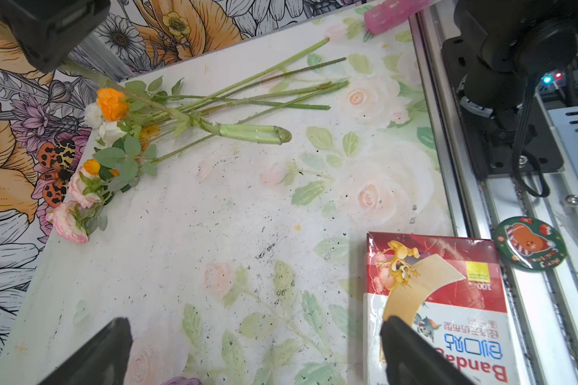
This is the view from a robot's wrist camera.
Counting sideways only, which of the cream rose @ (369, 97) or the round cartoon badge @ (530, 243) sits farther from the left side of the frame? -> The round cartoon badge
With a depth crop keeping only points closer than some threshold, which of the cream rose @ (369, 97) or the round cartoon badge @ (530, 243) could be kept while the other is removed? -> The round cartoon badge
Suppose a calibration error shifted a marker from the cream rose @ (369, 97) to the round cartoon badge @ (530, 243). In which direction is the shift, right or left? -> Right
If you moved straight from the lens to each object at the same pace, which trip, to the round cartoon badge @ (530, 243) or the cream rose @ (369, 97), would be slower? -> The cream rose
